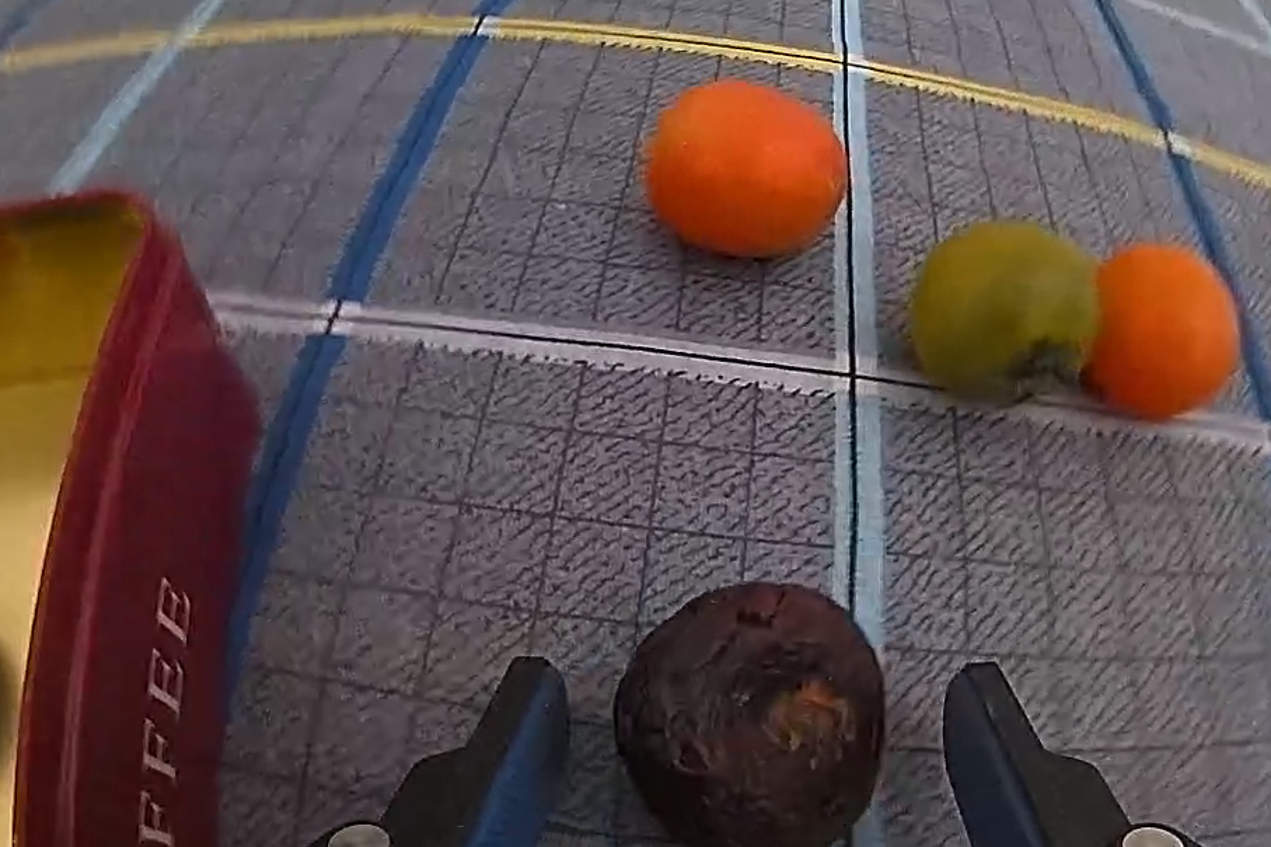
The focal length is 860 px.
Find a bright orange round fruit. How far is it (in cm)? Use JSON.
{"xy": [744, 167], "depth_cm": 15.6}
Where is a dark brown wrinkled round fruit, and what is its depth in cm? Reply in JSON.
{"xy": [751, 725], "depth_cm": 10.4}
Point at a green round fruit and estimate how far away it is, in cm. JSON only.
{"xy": [1004, 307], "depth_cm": 14.4}
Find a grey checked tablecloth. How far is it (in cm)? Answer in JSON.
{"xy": [1029, 557], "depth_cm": 15.0}
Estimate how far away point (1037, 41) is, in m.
0.253
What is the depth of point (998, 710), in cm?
10.2
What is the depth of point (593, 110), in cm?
19.9
